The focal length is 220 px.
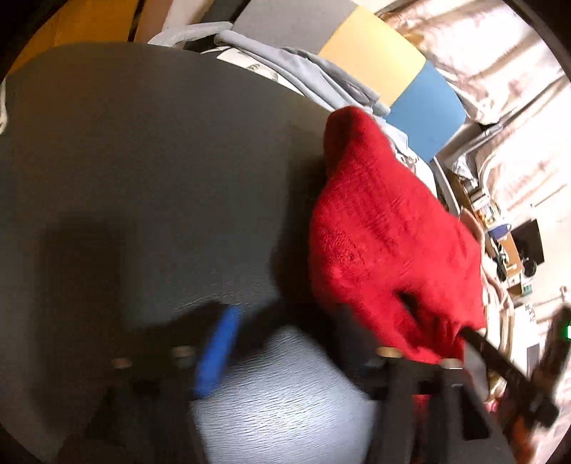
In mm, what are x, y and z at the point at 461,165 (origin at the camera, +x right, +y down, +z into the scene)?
(1085, -507, 931)

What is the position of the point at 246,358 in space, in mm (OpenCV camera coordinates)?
(-21, 64, 114)

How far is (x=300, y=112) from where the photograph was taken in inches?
10.71

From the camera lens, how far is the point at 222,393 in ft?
0.32

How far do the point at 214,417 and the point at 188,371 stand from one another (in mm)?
59

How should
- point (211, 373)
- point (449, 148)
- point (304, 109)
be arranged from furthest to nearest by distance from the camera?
point (449, 148), point (304, 109), point (211, 373)

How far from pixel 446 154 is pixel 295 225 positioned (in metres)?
1.41

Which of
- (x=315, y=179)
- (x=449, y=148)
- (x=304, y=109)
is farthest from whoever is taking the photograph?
(x=449, y=148)

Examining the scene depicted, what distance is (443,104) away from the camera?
0.64 metres

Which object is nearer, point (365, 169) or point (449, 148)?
point (365, 169)

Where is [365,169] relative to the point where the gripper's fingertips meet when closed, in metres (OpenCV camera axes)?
(0.058, -0.091, 0.010)

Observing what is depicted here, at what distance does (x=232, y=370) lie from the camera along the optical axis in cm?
10.7

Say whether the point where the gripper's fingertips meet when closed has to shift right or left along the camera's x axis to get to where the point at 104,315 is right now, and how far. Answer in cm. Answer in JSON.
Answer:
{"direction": "left", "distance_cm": 9.5}

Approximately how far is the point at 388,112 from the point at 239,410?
100.2 centimetres

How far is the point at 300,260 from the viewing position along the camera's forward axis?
0.525 ft

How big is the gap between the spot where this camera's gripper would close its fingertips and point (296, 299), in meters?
0.02

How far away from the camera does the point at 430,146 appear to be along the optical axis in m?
0.81

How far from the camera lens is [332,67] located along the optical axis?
0.56 metres

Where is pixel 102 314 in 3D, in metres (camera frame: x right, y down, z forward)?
(-0.097, 0.035, 0.083)

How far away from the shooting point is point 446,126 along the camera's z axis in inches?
28.21

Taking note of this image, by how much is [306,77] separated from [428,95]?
0.60 metres

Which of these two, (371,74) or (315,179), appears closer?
(315,179)

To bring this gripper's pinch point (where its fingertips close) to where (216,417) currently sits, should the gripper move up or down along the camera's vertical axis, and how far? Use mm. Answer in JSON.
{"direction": "down", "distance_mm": 58}

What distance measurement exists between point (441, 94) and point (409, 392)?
1.14m

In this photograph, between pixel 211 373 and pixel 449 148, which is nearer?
pixel 211 373

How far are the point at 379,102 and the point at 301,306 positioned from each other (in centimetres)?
89.9

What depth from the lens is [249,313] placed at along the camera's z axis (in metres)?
0.13
